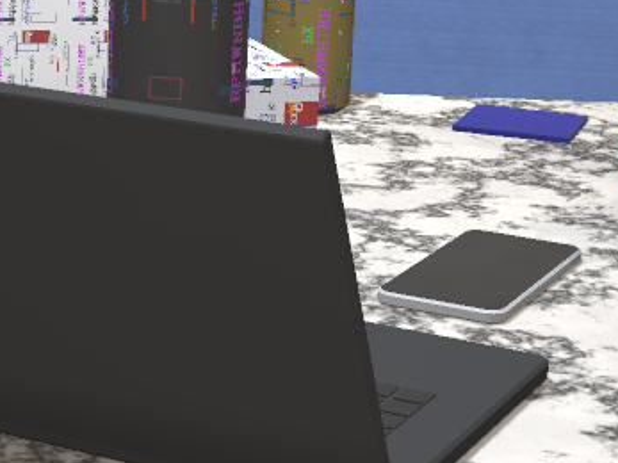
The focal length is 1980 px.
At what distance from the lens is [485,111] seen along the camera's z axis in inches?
64.89

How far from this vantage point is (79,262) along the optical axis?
2.659ft

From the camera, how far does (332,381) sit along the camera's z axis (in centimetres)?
79.5

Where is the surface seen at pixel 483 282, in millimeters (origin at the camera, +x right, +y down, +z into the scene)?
(102, 30, 1163)

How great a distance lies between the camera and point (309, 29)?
1.595 m

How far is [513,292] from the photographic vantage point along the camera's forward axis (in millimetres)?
1145

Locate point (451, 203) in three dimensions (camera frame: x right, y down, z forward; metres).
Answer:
(0.098, -0.019, 1.367)

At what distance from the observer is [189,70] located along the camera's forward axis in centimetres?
120.6

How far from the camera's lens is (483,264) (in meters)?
1.198

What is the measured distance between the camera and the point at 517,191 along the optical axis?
1.410 meters

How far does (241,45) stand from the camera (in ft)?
4.027

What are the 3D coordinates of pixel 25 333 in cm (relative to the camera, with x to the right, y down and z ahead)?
(-12.3, 4.5, 85.8)
